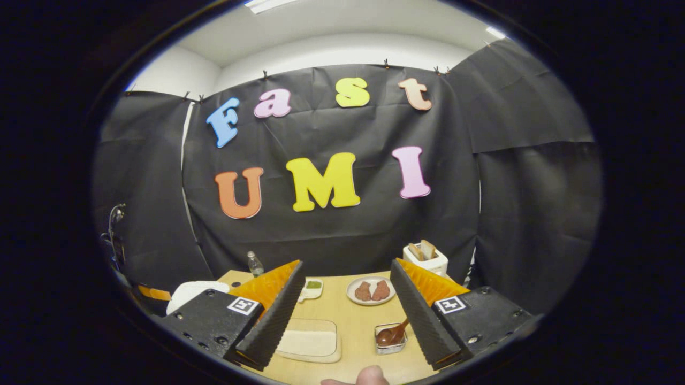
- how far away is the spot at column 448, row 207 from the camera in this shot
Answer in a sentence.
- It's about 0.854 metres away.
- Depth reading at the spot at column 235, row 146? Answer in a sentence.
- It's 0.805 metres away.
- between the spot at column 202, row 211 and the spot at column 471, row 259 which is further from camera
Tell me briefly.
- Probably the spot at column 471, row 259.
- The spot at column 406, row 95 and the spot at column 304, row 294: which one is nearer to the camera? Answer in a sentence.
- Pretty sure it's the spot at column 304, row 294.
